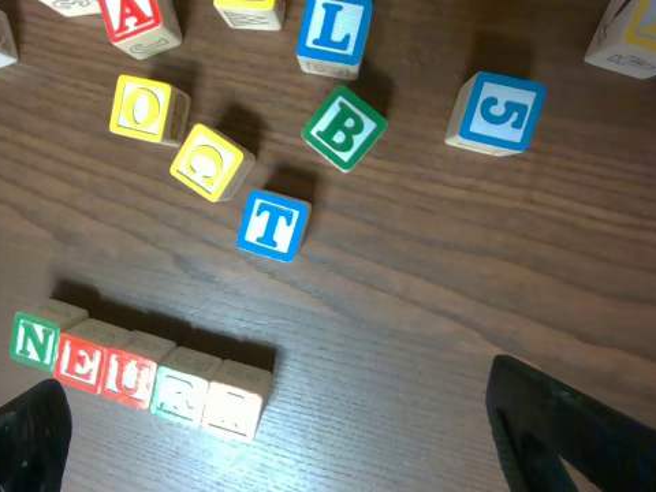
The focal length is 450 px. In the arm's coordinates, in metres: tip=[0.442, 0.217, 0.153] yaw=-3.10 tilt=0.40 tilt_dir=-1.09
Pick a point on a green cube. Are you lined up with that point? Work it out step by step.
Green cube: pixel (345, 127)
Spot straight below the gripper: (315, 286)
Offset right in the image ~ 0.016 m
Offset up in the image ~ 0.081 m
Image right, in the arm's axes = (cos(yaw), sin(yaw)) = (cos(-3.10), sin(-3.10)) = (-0.999, -0.042)
Image up, in the arm's axes = (-sin(yaw), cos(yaw)) = (0.042, -0.999)
Move = offset right * image right + offset up * image up = 0.016 * (-0.999, -0.042) + 0.081 * (0.042, -0.999) = (-0.013, -0.082) m
Goal = tip + move = (0.442, 0.217) + (-0.013, -0.082) = (0.429, 0.135) m
Length of the move = sqrt((-0.013)**2 + (-0.082)**2) = 0.083 m
Lined up (within 0.02 m)? 0.083 >= 0.02, so no
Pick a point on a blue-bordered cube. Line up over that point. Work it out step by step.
Blue-bordered cube: pixel (500, 101)
Spot straight below the gripper: (315, 286)
Offset right in the image ~ 0.084 m
Offset up in the image ~ 0.091 m
Image right, in the arm's axes = (cos(yaw), sin(yaw)) = (cos(-3.10), sin(-3.10)) = (-0.999, -0.042)
Image up, in the arm's axes = (-sin(yaw), cos(yaw)) = (0.042, -0.999)
Move = offset right * image right + offset up * image up = 0.084 * (-0.999, -0.042) + 0.091 * (0.042, -0.999) = (-0.080, -0.094) m
Goal = tip + move = (0.442, 0.217) + (-0.080, -0.094) = (0.362, 0.123) m
Length of the move = sqrt((-0.080)**2 + (-0.094)**2) = 0.123 m
Lined up already (within 0.02 m)? 0.123 >= 0.02, so no
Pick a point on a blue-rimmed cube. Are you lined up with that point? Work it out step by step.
Blue-rimmed cube: pixel (336, 22)
Spot straight below the gripper: (315, 286)
Offset right in the image ~ 0.011 m
Offset up in the image ~ 0.129 m
Image right, in the arm's axes = (cos(yaw), sin(yaw)) = (cos(-3.10), sin(-3.10)) = (-0.999, -0.042)
Image up, in the arm's axes = (-sin(yaw), cos(yaw)) = (0.042, -0.999)
Move = offset right * image right + offset up * image up = 0.011 * (-0.999, -0.042) + 0.129 * (0.042, -0.999) = (-0.006, -0.129) m
Goal = tip + move = (0.442, 0.217) + (-0.006, -0.129) = (0.436, 0.088) m
Length of the move = sqrt((-0.006)**2 + (-0.129)**2) = 0.129 m
Lined up (within 0.02 m)? 0.129 >= 0.02, so no
